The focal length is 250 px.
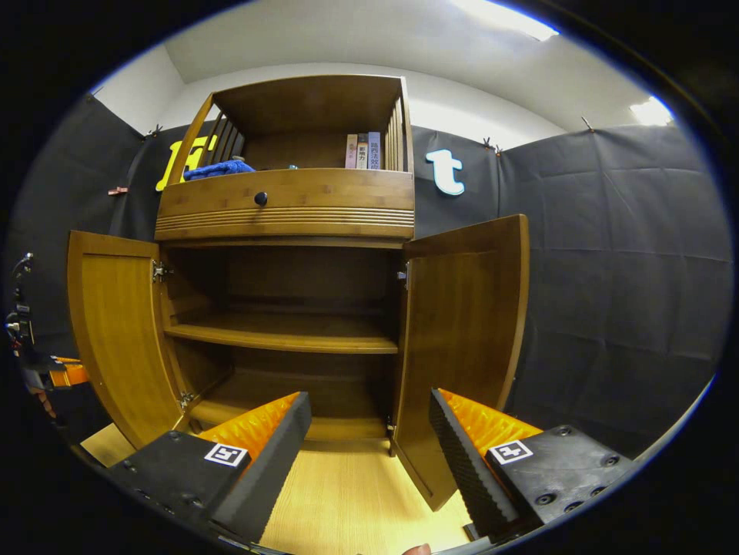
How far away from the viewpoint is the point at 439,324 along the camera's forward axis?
0.316 meters

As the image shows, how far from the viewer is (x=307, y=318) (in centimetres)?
67.7

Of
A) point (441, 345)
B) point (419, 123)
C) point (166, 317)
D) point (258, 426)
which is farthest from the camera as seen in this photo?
point (419, 123)

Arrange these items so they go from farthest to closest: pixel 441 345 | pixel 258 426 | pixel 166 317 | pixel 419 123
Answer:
pixel 419 123 → pixel 166 317 → pixel 441 345 → pixel 258 426

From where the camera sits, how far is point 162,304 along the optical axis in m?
0.412

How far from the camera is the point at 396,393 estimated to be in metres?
0.458

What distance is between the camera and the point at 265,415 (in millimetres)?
105

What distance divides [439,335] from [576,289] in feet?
2.829

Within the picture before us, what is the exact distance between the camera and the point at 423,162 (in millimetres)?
1085

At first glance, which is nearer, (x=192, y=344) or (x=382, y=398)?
(x=192, y=344)

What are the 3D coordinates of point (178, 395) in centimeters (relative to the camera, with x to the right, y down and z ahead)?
(-46.9, 32.2, 40.2)

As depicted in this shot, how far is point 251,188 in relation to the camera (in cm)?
40.8

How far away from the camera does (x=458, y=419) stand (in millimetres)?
101

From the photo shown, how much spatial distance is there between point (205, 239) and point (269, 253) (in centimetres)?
34.8

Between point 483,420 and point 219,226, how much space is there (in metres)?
0.504

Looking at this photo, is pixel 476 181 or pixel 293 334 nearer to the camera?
pixel 293 334

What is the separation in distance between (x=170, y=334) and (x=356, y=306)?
56.8cm

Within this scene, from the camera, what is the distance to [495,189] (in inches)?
46.19

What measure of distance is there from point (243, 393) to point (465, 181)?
1.410m

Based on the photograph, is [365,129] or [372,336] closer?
[372,336]

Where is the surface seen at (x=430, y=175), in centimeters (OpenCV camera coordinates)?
(29.9, -56.6, 108.9)

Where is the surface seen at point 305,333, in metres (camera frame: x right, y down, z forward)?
(-0.144, 0.143, 0.534)

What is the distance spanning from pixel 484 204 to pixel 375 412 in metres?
1.186
